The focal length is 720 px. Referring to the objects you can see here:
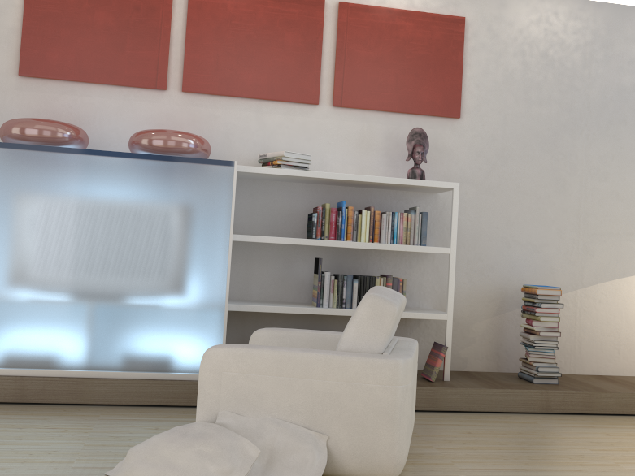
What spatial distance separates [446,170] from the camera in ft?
18.2

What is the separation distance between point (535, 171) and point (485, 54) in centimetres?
100

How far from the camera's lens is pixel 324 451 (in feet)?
9.97

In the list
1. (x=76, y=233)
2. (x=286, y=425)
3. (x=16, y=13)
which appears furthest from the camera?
(x=16, y=13)

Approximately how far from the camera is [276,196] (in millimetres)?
5323

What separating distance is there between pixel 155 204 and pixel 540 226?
3.01 meters

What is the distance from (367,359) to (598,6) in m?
4.18

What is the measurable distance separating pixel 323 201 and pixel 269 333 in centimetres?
168

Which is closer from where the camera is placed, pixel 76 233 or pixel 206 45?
pixel 76 233

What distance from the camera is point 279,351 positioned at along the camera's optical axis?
10.2 ft

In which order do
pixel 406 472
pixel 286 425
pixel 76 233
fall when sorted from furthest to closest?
pixel 76 233 > pixel 406 472 > pixel 286 425

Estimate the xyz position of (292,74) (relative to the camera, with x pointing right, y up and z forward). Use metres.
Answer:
(-0.19, 1.21, 5.31)

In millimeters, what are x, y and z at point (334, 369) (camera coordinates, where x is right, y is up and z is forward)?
(73, -560, 3074)

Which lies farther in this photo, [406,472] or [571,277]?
[571,277]

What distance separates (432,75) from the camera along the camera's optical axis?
550cm

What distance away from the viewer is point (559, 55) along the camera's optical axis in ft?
18.8

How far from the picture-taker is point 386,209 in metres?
5.46

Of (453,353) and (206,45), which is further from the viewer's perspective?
(453,353)

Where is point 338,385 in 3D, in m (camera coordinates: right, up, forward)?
(0.09, -0.62, 3.07)

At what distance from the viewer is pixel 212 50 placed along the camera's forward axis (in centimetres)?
521

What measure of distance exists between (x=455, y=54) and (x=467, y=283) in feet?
5.81

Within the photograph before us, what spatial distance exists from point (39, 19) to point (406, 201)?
2.94 m

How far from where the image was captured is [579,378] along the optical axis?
5534 mm
